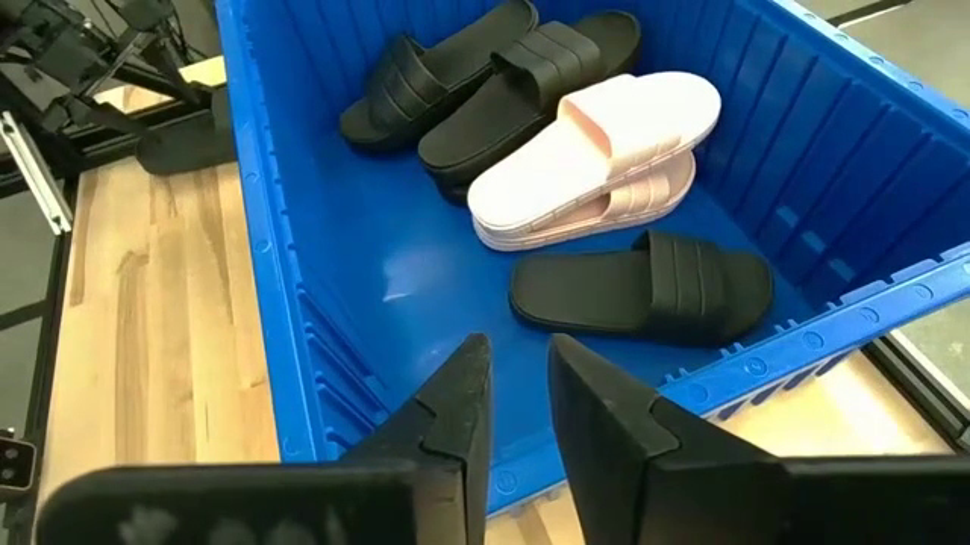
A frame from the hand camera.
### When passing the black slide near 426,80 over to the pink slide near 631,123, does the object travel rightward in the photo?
Yes

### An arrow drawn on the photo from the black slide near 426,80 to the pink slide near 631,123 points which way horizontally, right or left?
Right

